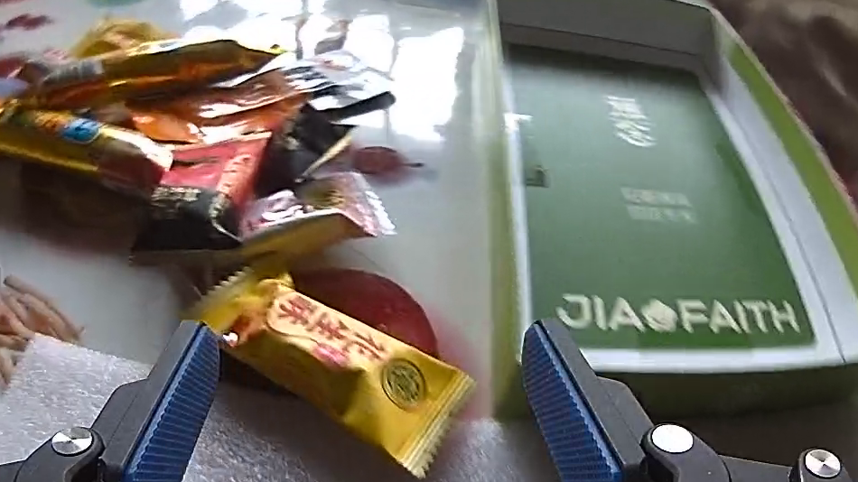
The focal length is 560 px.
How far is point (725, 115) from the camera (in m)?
0.254
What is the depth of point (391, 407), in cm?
13.0
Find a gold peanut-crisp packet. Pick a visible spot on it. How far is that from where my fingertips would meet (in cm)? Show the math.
Where the fingertips would meet: at (370, 335), depth ≈ 12.9 cm
Gold peanut-crisp packet: at (390, 393), depth ≈ 13.3 cm
Ahead = object depth - fingertip depth = 13.3 - 12.9 = 0.4 cm
Right of the fingertips ≈ 0.5 cm
Down from the fingertips ≈ 1.7 cm
Straight-line distance = sqrt(ahead^2 + right^2 + down^2) = sqrt(0.4^2 + 0.5^2 + 1.7^2) = 1.8 cm
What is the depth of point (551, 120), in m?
0.247
